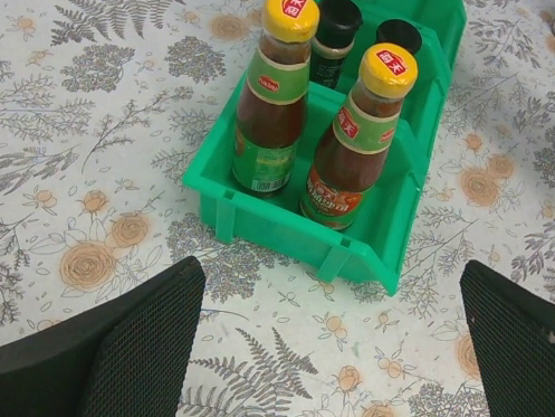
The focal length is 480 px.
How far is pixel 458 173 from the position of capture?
474 millimetres

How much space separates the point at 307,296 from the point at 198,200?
0.412 ft

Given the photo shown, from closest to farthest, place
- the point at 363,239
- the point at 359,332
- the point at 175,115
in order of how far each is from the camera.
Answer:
the point at 359,332
the point at 363,239
the point at 175,115

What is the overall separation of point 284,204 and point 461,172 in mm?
191

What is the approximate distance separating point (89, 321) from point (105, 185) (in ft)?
1.129

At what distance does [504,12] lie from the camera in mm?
603

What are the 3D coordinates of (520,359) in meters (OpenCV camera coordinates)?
(0.052, 0.032, 0.096)

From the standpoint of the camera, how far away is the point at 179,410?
0.351m

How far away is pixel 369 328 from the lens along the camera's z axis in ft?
1.285

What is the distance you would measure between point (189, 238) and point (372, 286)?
160 millimetres

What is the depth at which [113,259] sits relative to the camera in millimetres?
396

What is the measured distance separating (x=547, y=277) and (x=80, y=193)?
0.427 metres

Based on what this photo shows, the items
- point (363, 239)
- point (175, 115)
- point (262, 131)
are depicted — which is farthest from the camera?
point (175, 115)

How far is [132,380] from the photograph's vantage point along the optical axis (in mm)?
102

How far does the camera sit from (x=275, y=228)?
373 millimetres

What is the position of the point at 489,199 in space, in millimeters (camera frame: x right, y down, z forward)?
(216, -9, 464)

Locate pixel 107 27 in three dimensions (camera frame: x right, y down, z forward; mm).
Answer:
(-168, -182, 504)

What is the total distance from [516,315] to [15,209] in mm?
401

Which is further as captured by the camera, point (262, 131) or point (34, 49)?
point (34, 49)

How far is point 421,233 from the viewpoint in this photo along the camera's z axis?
43.7 cm

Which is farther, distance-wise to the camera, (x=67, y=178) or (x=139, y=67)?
(x=139, y=67)

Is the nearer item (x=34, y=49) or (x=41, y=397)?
(x=41, y=397)

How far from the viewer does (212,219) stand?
0.400 meters
